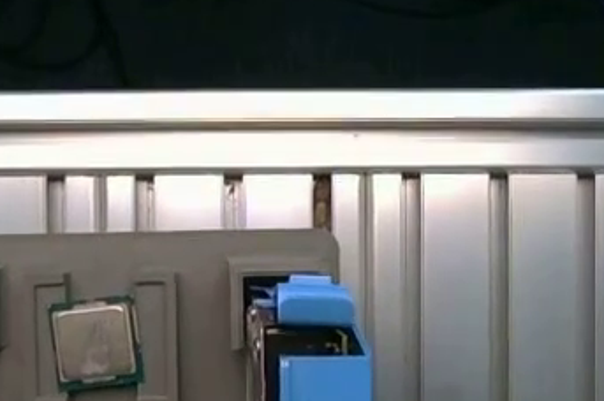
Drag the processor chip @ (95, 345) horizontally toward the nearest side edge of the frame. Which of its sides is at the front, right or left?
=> left
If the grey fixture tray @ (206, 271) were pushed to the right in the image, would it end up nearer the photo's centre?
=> yes
